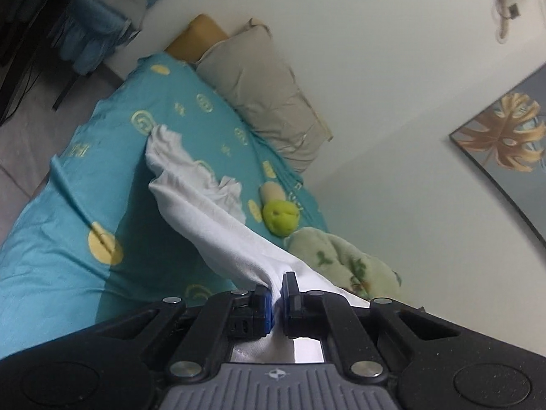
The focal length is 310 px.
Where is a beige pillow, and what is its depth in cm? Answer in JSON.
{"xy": [245, 70], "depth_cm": 113.8}
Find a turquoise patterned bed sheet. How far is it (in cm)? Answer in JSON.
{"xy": [91, 252], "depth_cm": 37.0}
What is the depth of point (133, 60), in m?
1.198
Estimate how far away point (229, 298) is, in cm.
10.2
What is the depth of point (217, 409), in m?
0.048
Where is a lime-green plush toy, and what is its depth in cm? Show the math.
Location: (280, 212)
Opposite edges: (263, 220), (287, 200)
Apparent size = √((287 − 263)² + (220 − 200)²) = 31 px
Actual size ≈ 9.4 cm
Depth = focal length × actual size / apparent size = 310 × 9.4 / 31 = 94.0 cm
